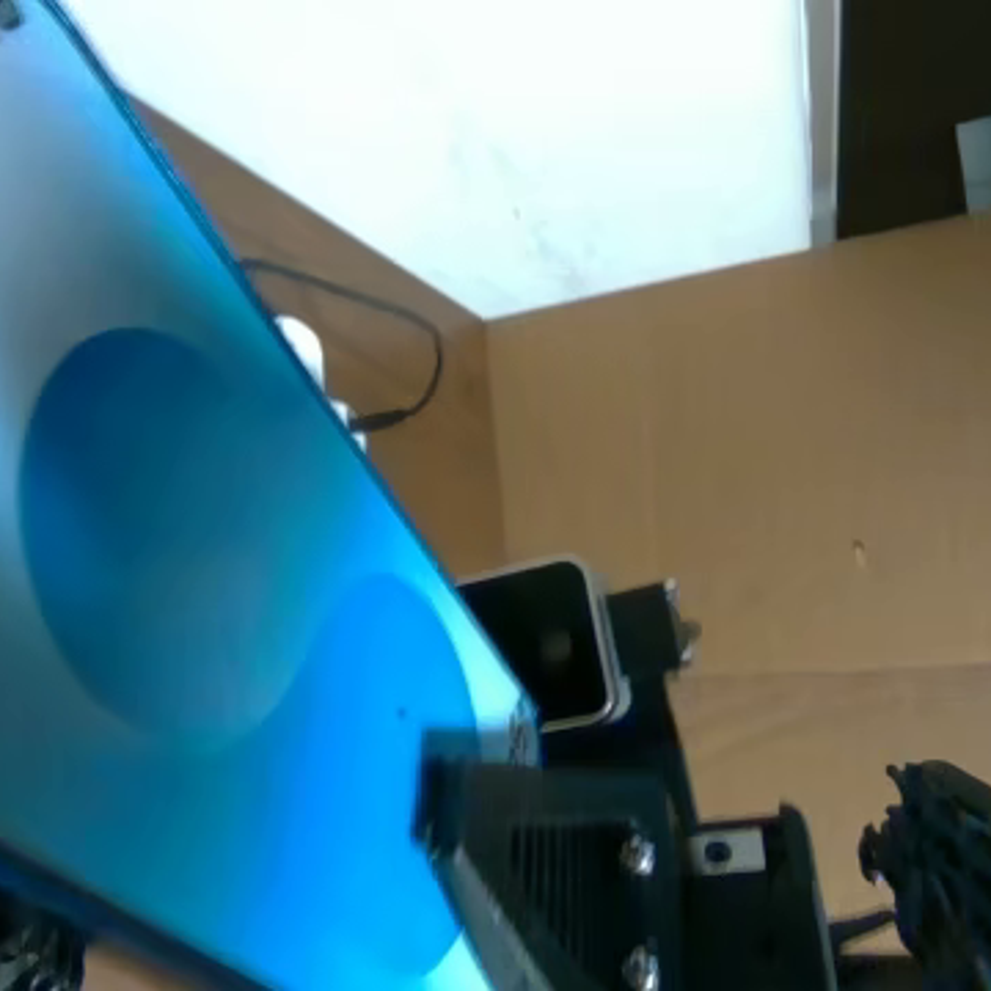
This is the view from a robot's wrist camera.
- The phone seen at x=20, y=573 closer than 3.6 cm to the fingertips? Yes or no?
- no
